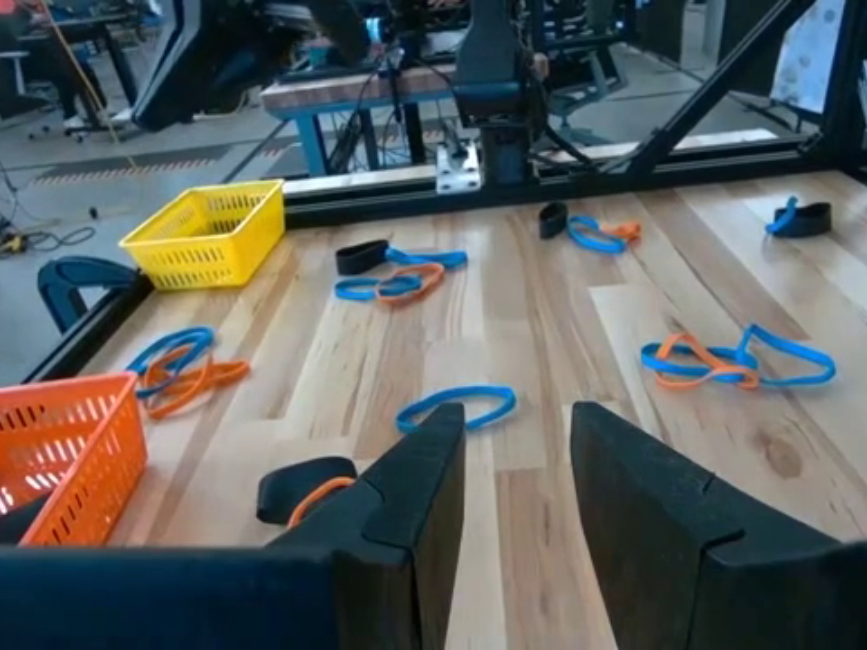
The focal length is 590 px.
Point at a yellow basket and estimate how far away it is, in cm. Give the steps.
Pixel: (201, 244)
Endpoints: (122, 246), (282, 230)
Size in the image = √((282 - 122)² + (246 - 230)²) = 161 px
True size ≈ 15.4 cm
Depth = focal length · true size / size in the image = 590 · 15.4 / 161 = 56.4 cm
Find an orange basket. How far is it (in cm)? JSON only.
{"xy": [11, 443], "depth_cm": 35.1}
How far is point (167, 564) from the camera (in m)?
0.035
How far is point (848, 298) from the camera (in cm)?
42.6
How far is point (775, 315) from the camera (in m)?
0.421
